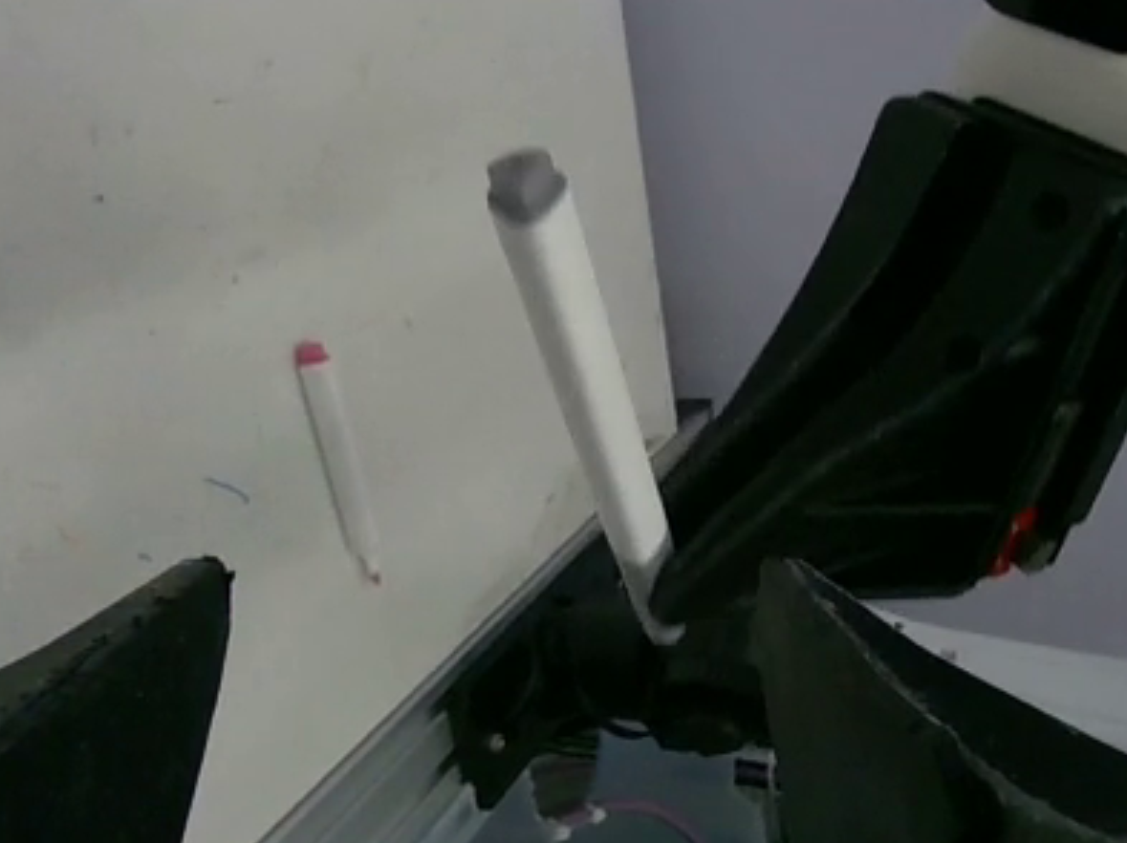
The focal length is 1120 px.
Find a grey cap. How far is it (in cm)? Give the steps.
Pixel: (529, 182)
Endpoints: (503, 159), (543, 215)
Apparent size = √((543 - 503)² + (215 - 159)²) = 69 px
Actual size ≈ 1.0 cm
Depth = focal length × actual size / apparent size = 1120 × 1.0 / 69 = 16.2 cm
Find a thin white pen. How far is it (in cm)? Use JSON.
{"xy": [316, 377], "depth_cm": 45.5}
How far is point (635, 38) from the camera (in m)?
0.798
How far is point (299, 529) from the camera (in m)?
0.452
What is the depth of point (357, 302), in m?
0.488
